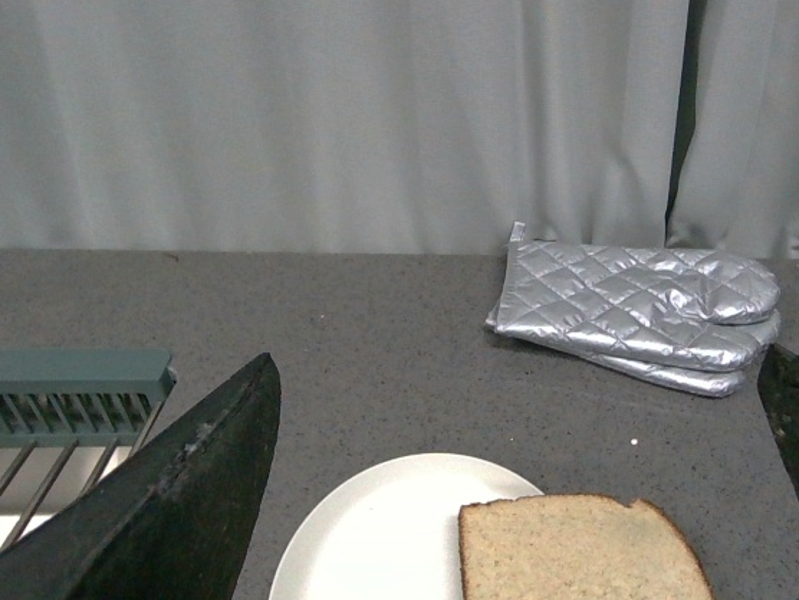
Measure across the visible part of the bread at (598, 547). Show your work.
Physical span ≈ 13.3 cm
Edge pixels: (460, 547), (689, 547)
Span in pixels = 689 - 460 = 229 px
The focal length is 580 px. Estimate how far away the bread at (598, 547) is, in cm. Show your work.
Distance = focal length × physical span / span in pixels = 580 × 13.3 / 229 = 33.7 cm
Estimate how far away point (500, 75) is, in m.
0.541
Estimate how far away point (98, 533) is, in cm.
6.1
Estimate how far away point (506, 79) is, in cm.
54.3
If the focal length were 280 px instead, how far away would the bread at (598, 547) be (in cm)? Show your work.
Distance = focal length × physical span / span in pixels = 280 × 13.3 / 229 = 16.3 cm
